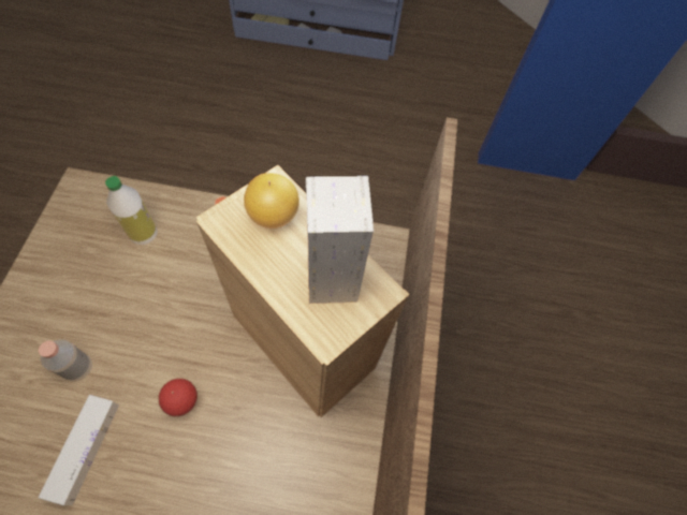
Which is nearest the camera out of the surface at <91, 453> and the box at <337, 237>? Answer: The box at <337, 237>.
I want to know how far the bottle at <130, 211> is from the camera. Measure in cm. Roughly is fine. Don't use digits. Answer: One hundred five centimetres.
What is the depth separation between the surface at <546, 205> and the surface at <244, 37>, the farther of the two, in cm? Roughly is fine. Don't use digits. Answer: Thirty-six centimetres.
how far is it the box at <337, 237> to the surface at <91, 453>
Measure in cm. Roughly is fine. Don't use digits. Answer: Seventy-four centimetres.
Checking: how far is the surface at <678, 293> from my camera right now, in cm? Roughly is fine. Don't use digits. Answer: One hundred ninety-eight centimetres.
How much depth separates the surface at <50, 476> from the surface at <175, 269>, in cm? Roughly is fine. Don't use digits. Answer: Twenty-five centimetres.
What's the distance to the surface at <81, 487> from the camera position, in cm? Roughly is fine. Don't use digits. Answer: Ninety-two centimetres.
